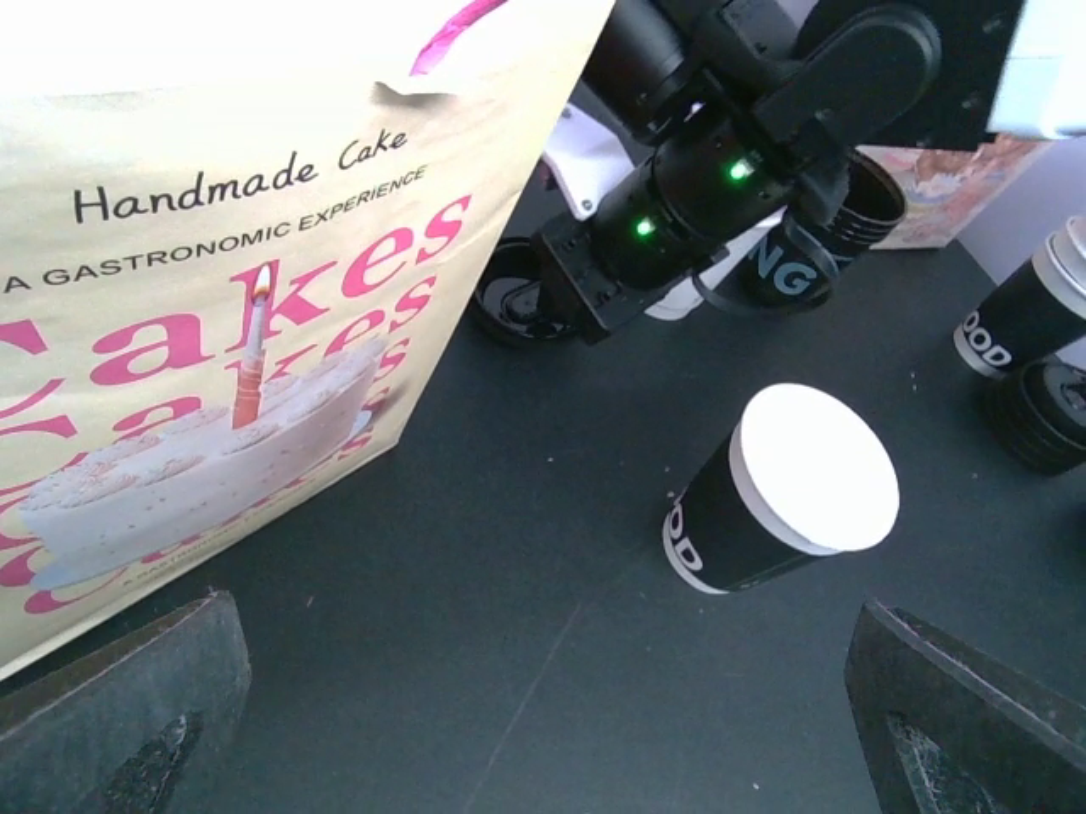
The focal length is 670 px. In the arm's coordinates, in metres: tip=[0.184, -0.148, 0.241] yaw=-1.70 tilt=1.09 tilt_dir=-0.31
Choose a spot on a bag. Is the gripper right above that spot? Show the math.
Bag: pixel (250, 241)
Where the gripper would land: (370, 790)
Error right in the picture: about -0.058 m
Error up in the picture: about 0.066 m
Picture right, in the arm's axes = (cos(yaw), sin(yaw)) = (cos(-1.70), sin(-1.70)) = (-0.129, -0.992)
Picture up, in the arm's axes = (-sin(yaw), cos(yaw)) = (0.992, -0.129)
Move = error right * picture right + error up * picture up = -0.058 * (-0.129, -0.992) + 0.066 * (0.992, -0.129) = (0.073, 0.049) m
Goal = tip + move = (0.184, -0.148) + (0.073, 0.049) = (0.257, -0.099) m
Distance to move = sqrt(0.073^2 + 0.049^2) = 0.088 m
Lined up (within 0.02 m)? 0.088 >= 0.02, so no
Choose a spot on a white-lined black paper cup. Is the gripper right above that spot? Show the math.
White-lined black paper cup: pixel (798, 490)
Where the gripper would land: (370, 790)
Error right in the picture: about 0.160 m
Error up in the picture: about 0.116 m
Picture right, in the arm's axes = (cos(yaw), sin(yaw)) = (cos(-1.70), sin(-1.70)) = (-0.129, -0.992)
Picture up, in the arm's axes = (-sin(yaw), cos(yaw)) = (0.992, -0.129)
Move = error right * picture right + error up * picture up = 0.160 * (-0.129, -0.992) + 0.116 * (0.992, -0.129) = (0.094, -0.174) m
Goal = tip + move = (0.184, -0.148) + (0.094, -0.174) = (0.278, -0.322) m
Distance to move = sqrt(0.094^2 + (-0.174)^2) = 0.198 m
Lined up (within 0.02 m)? 0.198 >= 0.02, so no
